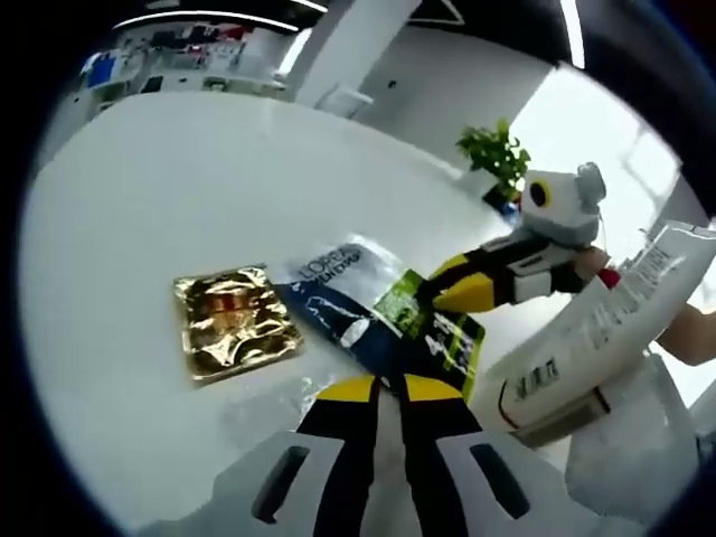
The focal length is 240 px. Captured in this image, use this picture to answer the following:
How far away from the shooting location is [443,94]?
6.582 feet

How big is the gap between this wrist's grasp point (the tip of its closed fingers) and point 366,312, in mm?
43

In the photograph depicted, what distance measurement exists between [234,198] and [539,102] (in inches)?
106.32

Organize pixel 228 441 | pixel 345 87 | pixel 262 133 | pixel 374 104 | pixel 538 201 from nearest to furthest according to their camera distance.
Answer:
pixel 228 441
pixel 538 201
pixel 262 133
pixel 345 87
pixel 374 104

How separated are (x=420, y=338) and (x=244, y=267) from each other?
12.8cm

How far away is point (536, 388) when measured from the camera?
9.4 cm

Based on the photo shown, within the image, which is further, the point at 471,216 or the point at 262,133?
the point at 471,216

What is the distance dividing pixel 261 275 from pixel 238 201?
0.089 meters

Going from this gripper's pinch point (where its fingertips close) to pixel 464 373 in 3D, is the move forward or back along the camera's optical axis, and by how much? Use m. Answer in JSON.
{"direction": "forward", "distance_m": 0.036}

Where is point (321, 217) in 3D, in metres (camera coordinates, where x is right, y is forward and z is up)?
(-0.056, 0.215, 0.055)

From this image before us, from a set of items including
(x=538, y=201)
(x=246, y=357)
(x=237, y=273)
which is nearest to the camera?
(x=246, y=357)

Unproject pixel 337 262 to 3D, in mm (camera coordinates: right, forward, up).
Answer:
(-34, 181, 10)

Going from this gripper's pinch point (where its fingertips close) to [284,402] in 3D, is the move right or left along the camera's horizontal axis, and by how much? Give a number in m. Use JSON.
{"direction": "left", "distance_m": 0.042}

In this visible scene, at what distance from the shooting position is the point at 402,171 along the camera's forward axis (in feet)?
1.734

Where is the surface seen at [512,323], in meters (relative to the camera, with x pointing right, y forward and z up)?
(0.168, 0.263, -0.061)

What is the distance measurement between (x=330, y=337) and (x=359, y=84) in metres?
2.927

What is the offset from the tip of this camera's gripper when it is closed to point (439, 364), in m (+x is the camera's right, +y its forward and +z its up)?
(0.043, 0.030, -0.011)

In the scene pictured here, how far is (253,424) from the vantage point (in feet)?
0.252

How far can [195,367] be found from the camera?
0.078 metres

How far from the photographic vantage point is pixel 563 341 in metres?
0.095

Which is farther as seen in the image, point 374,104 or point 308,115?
point 374,104

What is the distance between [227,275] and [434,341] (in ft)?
0.486

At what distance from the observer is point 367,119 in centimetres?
262.3

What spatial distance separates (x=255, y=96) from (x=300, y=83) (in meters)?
1.720

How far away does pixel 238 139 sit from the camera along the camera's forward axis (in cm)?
26.2

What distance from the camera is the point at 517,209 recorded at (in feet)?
3.105

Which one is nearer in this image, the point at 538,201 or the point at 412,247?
the point at 538,201
